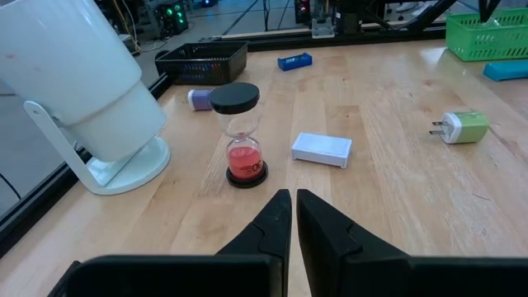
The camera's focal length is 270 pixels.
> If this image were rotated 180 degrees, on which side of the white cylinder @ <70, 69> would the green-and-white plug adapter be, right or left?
Left.
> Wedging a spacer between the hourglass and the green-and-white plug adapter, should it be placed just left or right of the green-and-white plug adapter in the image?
Left.
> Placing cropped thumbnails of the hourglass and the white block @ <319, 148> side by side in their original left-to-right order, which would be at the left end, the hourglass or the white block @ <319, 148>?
The hourglass.
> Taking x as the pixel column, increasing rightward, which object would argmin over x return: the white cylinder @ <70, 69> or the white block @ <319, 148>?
The white cylinder.
